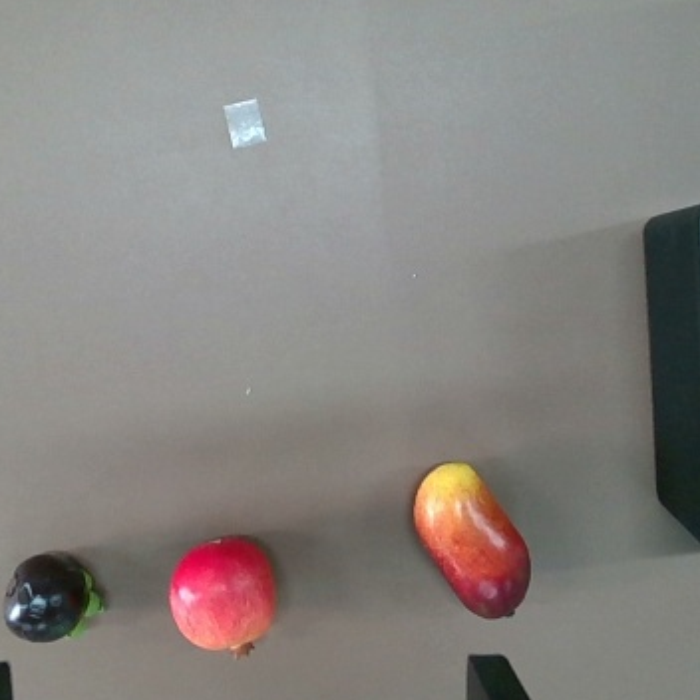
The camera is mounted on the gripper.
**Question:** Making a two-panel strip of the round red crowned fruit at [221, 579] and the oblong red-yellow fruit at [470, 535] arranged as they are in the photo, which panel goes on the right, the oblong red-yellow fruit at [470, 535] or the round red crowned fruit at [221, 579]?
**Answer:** the oblong red-yellow fruit

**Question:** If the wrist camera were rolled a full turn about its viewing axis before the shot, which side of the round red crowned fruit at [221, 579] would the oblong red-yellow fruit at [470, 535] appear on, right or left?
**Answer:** right

